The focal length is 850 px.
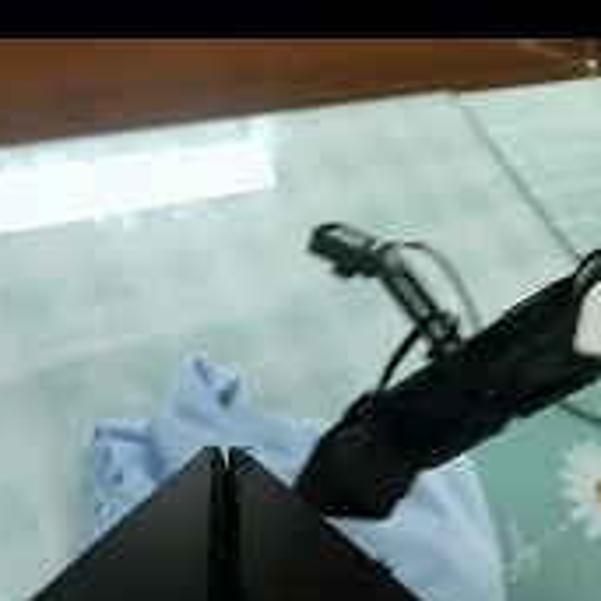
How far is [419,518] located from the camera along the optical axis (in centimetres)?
69.1

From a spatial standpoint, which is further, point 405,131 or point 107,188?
point 405,131

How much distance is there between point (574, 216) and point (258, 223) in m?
0.426

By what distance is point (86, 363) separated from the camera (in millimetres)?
634

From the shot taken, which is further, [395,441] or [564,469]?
[564,469]

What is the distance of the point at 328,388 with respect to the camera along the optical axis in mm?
728

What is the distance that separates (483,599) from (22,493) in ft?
1.215

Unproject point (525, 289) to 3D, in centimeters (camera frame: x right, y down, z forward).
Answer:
(23.7, -1.1, 91.7)

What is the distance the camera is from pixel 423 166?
3.126 feet

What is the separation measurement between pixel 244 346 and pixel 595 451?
0.371 metres

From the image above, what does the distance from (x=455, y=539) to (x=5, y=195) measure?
0.462m

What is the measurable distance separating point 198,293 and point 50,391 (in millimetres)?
163

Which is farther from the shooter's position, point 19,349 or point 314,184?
point 314,184

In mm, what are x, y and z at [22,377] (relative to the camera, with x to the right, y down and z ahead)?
(-203, 56, 605)

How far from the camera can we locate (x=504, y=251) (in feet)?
3.075

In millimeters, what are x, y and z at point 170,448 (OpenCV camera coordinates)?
(-97, 111, 624)

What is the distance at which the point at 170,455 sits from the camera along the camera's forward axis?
615mm

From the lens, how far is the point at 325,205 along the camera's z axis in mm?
848

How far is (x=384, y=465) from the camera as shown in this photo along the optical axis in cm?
51.0

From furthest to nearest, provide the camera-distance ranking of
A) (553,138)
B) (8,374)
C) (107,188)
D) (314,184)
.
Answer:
(553,138)
(314,184)
(107,188)
(8,374)

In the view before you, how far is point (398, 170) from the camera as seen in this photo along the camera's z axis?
93.0 centimetres

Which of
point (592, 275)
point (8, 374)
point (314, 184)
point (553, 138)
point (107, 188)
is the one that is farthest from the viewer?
point (553, 138)

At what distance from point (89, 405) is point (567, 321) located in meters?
0.346
